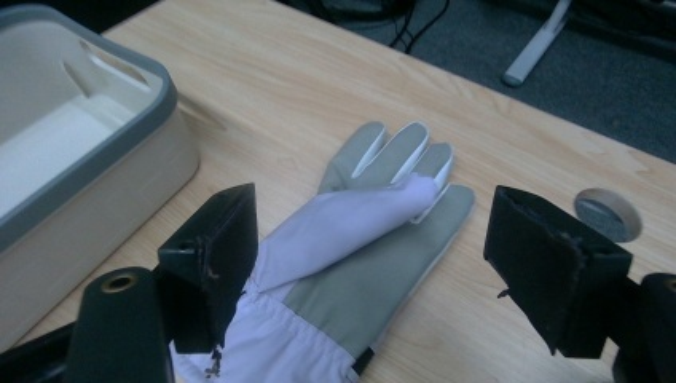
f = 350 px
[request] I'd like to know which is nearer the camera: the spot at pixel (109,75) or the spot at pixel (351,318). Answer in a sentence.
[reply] Measured from the camera, the closer of the spot at pixel (109,75) and the spot at pixel (351,318) is the spot at pixel (351,318).
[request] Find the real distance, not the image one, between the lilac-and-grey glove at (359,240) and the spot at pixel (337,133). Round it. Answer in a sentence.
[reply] The lilac-and-grey glove at (359,240) and the spot at pixel (337,133) sit about 0.13m from each other.
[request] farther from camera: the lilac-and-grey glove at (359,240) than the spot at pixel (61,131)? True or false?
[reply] false
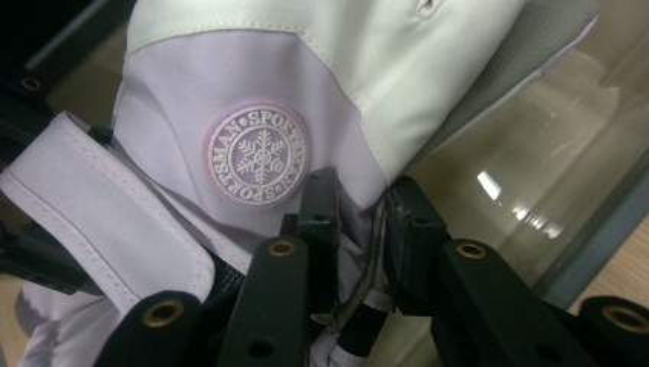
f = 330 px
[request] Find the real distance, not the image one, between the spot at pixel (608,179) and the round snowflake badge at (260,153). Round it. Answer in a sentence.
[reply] The spot at pixel (608,179) and the round snowflake badge at (260,153) sit about 0.15m from each other.
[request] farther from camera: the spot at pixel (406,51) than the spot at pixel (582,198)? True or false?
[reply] false
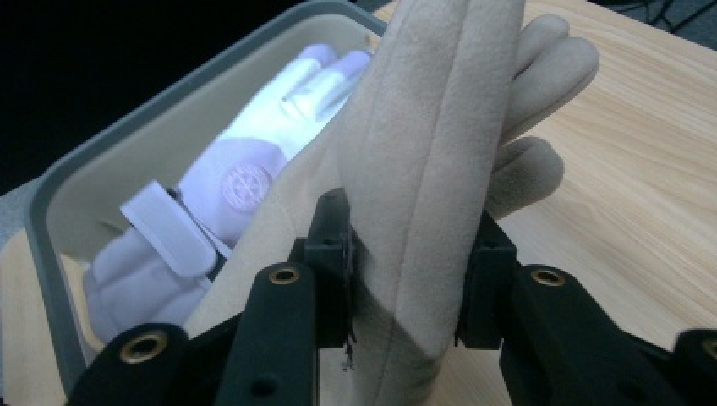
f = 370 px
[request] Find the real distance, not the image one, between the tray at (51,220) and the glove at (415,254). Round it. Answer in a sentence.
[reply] The tray at (51,220) and the glove at (415,254) sit about 0.27m from each other.
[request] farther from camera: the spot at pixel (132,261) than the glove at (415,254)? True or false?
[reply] true
